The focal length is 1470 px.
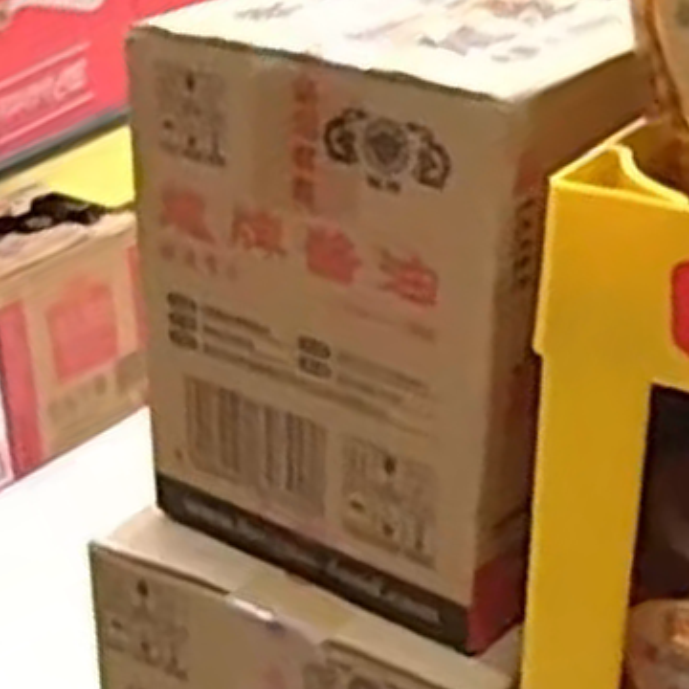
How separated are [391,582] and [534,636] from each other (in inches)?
3.15

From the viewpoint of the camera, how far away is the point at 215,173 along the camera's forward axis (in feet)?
1.89

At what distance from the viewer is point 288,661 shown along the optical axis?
607mm

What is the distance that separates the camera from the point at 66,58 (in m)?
1.98

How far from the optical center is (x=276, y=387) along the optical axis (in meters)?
0.59

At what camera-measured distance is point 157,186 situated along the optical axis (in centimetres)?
59.4

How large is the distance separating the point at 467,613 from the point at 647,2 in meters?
0.24

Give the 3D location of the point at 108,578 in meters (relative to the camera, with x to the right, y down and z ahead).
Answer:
(-0.107, 0.106, 0.654)

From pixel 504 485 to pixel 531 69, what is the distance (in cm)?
14.5

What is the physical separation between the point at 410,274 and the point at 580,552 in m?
0.11

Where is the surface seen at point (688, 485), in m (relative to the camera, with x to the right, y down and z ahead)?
(0.119, 0.050, 0.522)

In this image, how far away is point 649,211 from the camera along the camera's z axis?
0.45 metres

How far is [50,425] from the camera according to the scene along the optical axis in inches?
68.25

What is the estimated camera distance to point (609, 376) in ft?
1.56

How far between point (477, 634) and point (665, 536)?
0.09 meters

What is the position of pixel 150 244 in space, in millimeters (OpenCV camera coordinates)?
(-81, -41, 611)

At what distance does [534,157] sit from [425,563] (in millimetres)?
166

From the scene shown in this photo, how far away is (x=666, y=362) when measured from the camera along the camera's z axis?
0.46 meters
